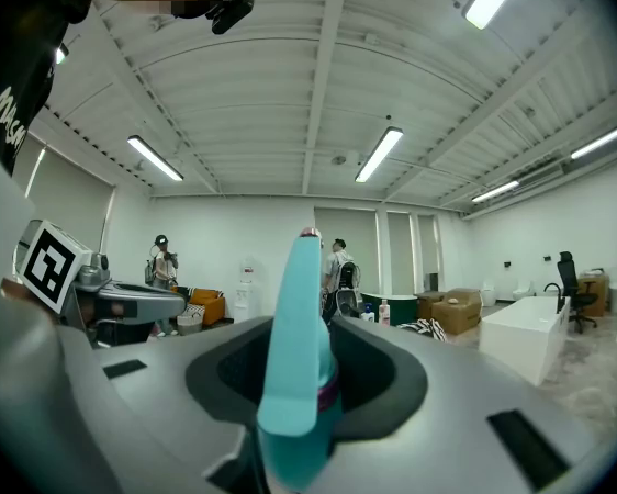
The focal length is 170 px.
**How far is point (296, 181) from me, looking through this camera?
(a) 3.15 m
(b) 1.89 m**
(a) 3.15 m

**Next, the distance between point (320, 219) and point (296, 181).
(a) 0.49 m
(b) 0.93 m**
(b) 0.93 m

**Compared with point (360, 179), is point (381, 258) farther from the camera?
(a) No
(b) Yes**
(b) Yes

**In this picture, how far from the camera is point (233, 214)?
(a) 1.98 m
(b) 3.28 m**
(b) 3.28 m

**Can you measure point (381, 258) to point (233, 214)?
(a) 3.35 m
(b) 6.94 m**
(a) 3.35 m

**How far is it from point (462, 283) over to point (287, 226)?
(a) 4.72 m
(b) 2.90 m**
(a) 4.72 m

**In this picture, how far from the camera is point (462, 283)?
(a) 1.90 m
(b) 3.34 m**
(b) 3.34 m

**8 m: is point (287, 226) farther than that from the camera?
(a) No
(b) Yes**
(a) No

